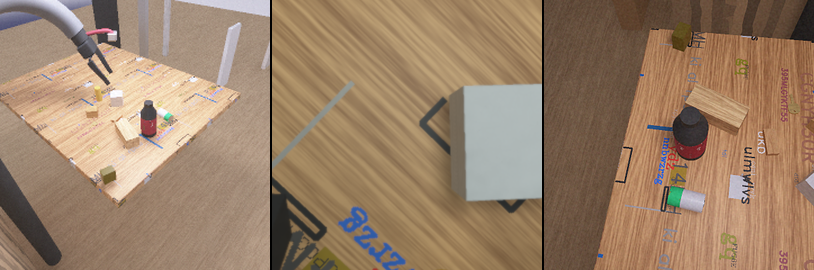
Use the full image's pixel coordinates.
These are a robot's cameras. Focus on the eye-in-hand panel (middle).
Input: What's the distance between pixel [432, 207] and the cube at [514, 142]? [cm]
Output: 6.8 centimetres
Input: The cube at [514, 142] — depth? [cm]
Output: 20.6 centimetres
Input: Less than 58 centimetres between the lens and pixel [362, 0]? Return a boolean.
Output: true
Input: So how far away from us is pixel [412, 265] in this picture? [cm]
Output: 25.3 centimetres
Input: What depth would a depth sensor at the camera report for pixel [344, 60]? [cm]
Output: 25.2 centimetres
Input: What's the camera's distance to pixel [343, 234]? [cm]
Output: 25.2 centimetres
